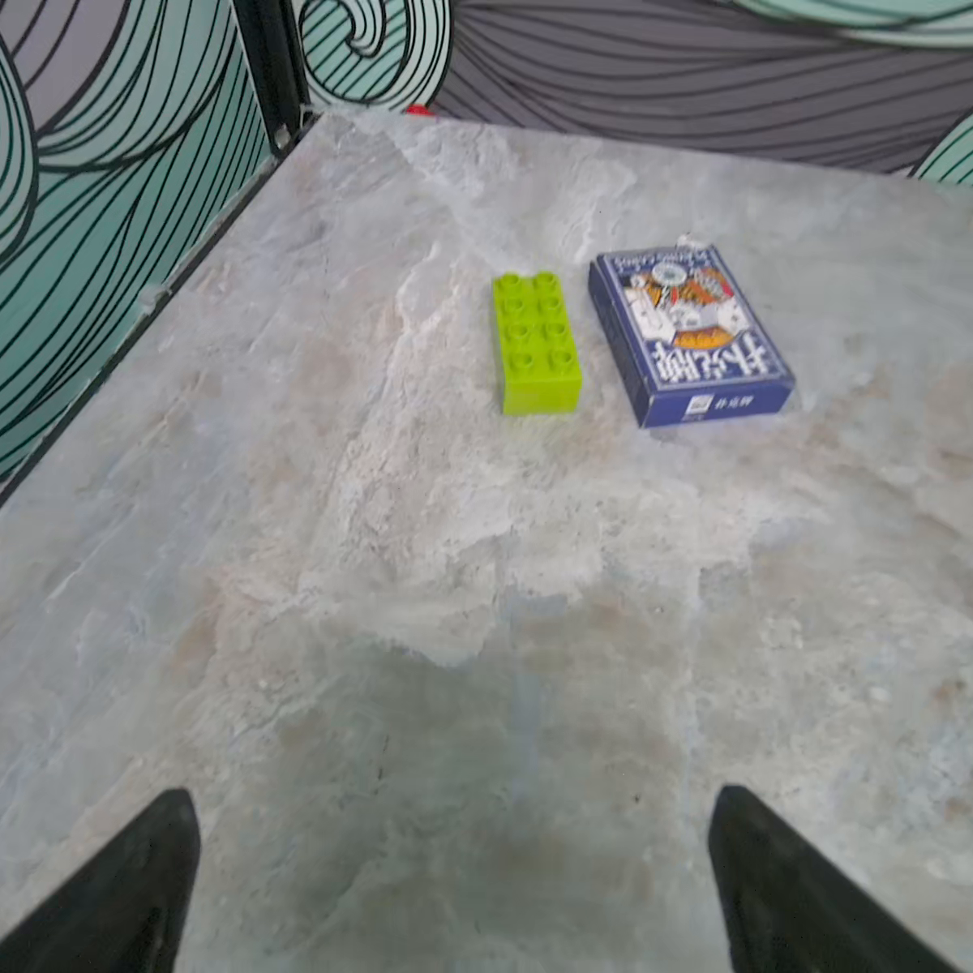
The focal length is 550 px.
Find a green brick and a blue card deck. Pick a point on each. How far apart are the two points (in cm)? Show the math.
Green brick: pixel (536, 341), depth ≈ 24.1 cm
Blue card deck: pixel (688, 333), depth ≈ 23.9 cm
Gap across the image ≈ 6.7 cm
Depth gap = 24.1 − 23.9 = 0.2 cm
Straight-line distance = √(gap across the image² + depth gap²) = √(6.7² + 0.2²) = 6.7 cm
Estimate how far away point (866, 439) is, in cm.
23.0
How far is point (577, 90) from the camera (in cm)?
37.9
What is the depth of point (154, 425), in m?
0.252
